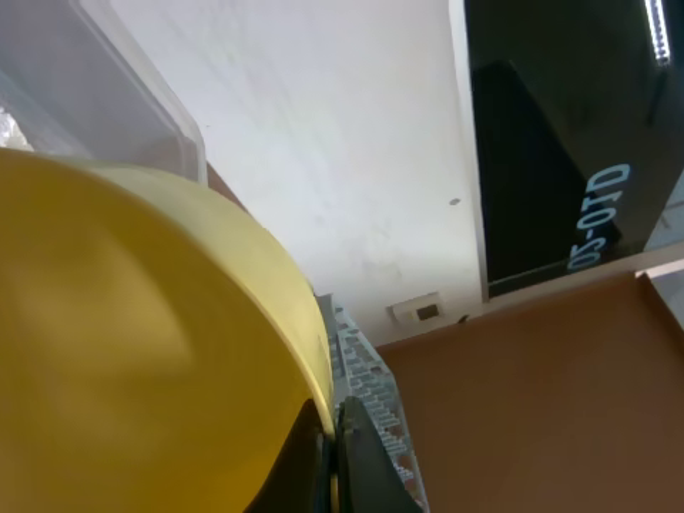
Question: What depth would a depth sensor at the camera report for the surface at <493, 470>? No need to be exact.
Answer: The depth is 1001 mm.

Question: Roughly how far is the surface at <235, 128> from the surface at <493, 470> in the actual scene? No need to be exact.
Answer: About 881 mm.

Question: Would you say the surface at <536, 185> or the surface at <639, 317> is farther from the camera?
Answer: I think the surface at <639, 317>.

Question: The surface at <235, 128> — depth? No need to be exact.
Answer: I'd say 612 mm.

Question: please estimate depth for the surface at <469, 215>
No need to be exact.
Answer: It's 891 mm away.

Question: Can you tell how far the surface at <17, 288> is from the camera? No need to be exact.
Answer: It's roughly 121 mm from the lens.

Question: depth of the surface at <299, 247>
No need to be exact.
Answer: Roughly 858 mm from the viewpoint.

